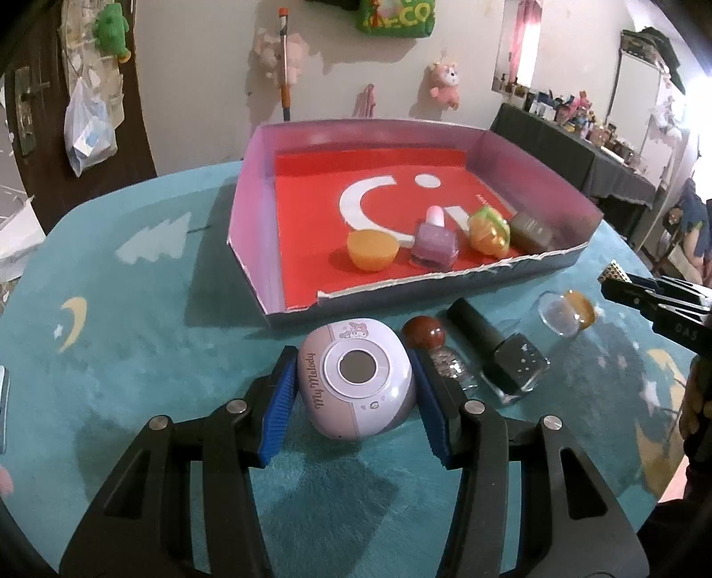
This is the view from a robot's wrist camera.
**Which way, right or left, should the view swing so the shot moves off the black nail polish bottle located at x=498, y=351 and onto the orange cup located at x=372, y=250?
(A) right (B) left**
B

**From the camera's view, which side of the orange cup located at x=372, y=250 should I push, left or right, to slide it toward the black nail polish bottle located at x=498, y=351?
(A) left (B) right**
A

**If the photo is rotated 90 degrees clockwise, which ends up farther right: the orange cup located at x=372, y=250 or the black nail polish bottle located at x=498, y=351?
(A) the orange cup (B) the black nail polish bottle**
A

